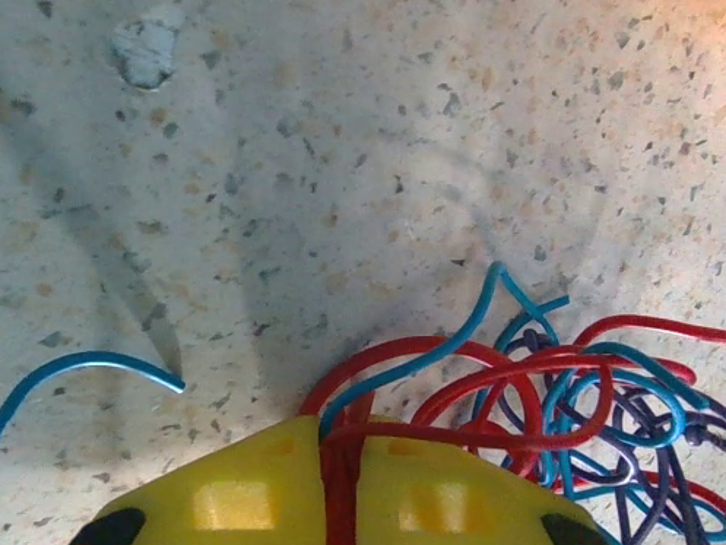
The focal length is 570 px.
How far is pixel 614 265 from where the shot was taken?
0.128m

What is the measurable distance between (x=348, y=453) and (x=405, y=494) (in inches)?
0.40

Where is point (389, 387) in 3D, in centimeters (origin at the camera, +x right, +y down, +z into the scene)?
(0.5, 2.2, 11.1)

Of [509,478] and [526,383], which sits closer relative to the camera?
[509,478]

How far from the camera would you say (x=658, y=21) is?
0.339 feet

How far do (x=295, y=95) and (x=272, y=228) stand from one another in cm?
2.0

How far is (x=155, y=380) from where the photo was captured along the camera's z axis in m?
0.086

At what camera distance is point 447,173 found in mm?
96

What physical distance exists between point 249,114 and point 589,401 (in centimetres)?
11.2

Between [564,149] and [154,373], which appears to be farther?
[564,149]

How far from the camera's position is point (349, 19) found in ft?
0.253

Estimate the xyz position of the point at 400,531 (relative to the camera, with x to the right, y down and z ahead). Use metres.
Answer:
(0.004, 0.028, 0.062)

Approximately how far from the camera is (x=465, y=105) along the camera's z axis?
0.092 m

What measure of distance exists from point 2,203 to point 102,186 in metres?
0.012

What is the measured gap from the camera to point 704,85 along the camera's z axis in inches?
4.60

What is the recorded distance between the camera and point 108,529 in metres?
0.060

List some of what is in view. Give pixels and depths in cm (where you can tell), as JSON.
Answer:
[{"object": "cables", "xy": [595, 404]}, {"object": "speckled table", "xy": [304, 111], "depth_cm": 8.0}, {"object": "loose blue wire", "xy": [12, 409]}]
